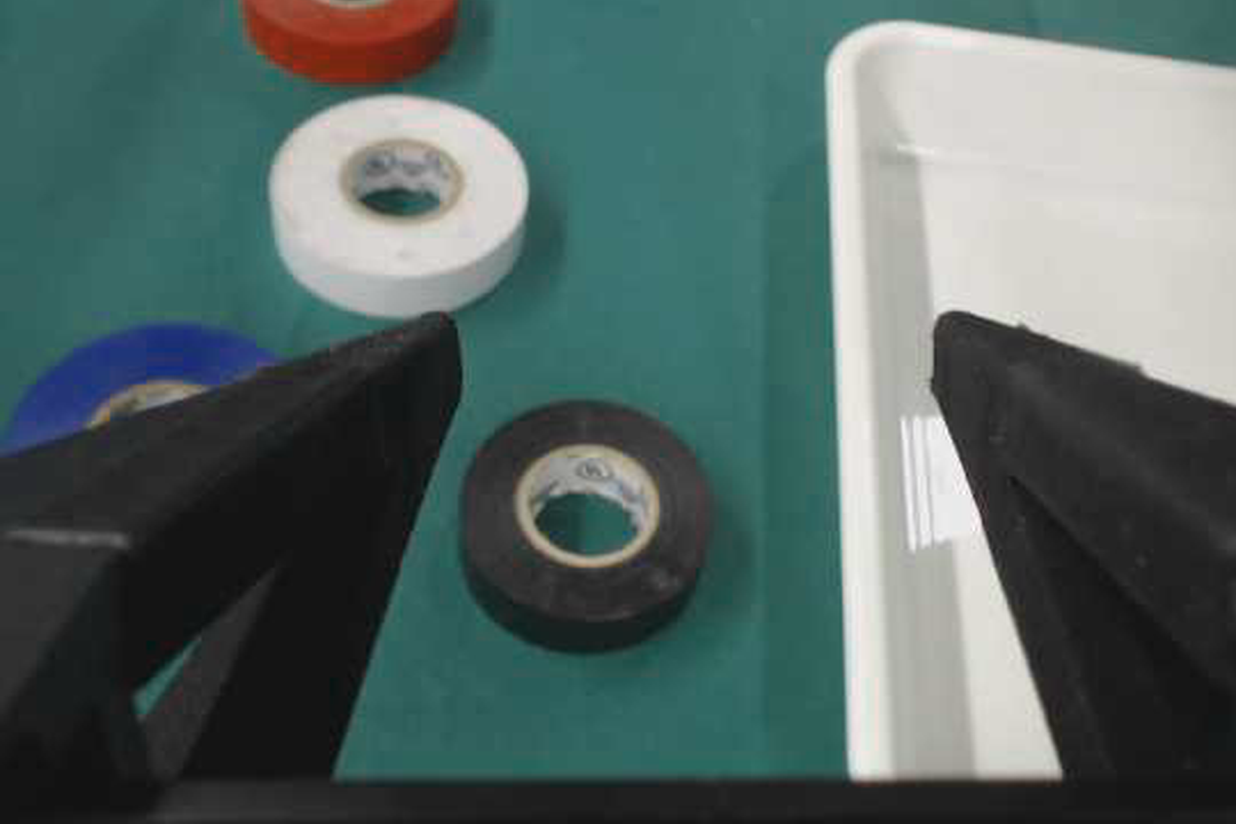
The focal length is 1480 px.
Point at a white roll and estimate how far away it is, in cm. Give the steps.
Location: (399, 193)
Endpoints: (271, 207), (525, 207)
Apparent size = 525 − 271 = 254 px
Physical size ≈ 7.2 cm
Depth = focal length × physical size / apparent size = 1480 × 7.2 / 254 = 42.0 cm
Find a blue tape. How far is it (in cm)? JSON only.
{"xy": [58, 406], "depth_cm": 37.2}
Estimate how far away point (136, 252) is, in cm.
42.8
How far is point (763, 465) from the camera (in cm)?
41.8
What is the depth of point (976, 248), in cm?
49.0
